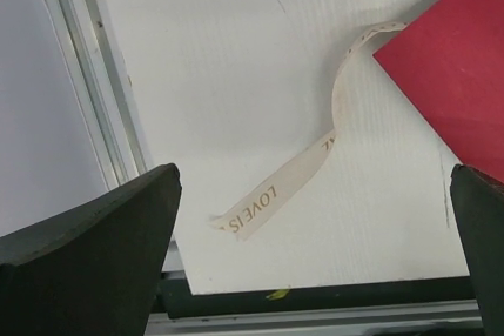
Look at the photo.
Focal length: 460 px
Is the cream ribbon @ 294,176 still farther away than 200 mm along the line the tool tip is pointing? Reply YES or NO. NO
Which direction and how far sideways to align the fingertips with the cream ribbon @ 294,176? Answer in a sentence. The sideways correction needed to align the end effector with the cream ribbon @ 294,176 is 16 mm left.
